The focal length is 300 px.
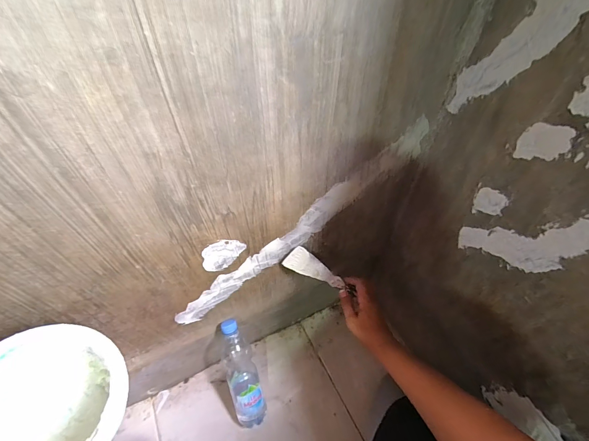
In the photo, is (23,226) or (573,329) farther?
(573,329)

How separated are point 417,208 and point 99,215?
534 mm

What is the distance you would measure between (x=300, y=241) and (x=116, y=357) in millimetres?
324

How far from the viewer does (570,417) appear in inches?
17.19

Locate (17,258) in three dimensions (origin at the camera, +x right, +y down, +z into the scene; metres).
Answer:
(-0.288, 0.039, 0.308)

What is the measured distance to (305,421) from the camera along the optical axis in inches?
26.93

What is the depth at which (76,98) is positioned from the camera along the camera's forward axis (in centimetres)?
23.9

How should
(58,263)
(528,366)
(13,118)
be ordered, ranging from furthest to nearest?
(528,366)
(58,263)
(13,118)

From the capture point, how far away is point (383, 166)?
0.498 meters

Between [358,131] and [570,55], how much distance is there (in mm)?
228

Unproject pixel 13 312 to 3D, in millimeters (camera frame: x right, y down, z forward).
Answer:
(-335, 110, 353)

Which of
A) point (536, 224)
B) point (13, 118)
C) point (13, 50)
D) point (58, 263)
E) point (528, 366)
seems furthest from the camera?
point (528, 366)

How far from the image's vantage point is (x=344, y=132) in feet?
1.322

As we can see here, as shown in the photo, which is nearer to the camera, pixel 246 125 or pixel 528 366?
pixel 246 125

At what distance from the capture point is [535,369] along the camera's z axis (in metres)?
0.465

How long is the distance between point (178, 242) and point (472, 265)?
0.486 m

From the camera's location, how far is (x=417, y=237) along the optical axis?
2.049ft

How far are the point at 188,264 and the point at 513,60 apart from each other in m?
0.502

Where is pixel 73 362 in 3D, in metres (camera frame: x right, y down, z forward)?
(-0.273, 0.175, 0.366)

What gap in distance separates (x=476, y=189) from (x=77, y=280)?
568 mm

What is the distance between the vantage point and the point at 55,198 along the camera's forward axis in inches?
11.21

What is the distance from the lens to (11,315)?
0.354m

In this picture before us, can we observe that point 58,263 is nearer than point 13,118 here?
No
